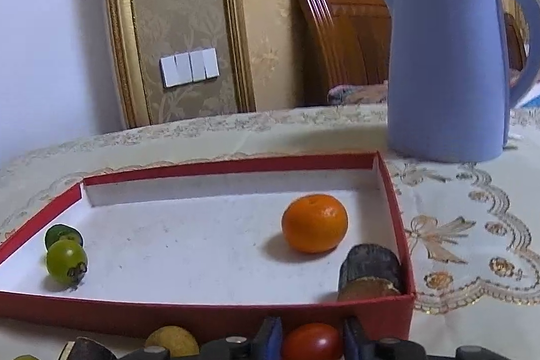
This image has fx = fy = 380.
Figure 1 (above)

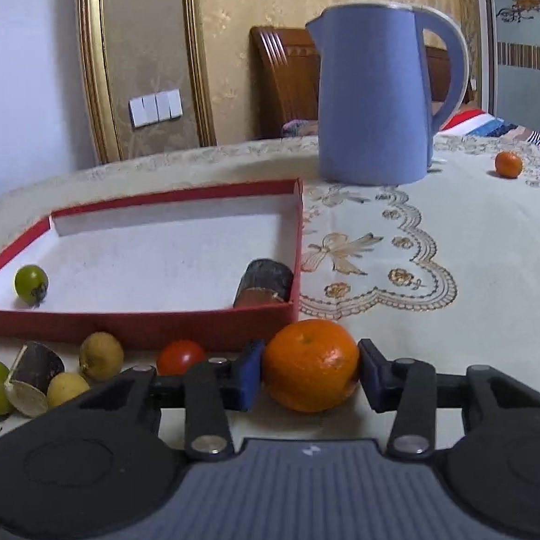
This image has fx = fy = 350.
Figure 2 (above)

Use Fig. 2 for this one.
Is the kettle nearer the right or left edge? right
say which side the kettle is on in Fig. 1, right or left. right
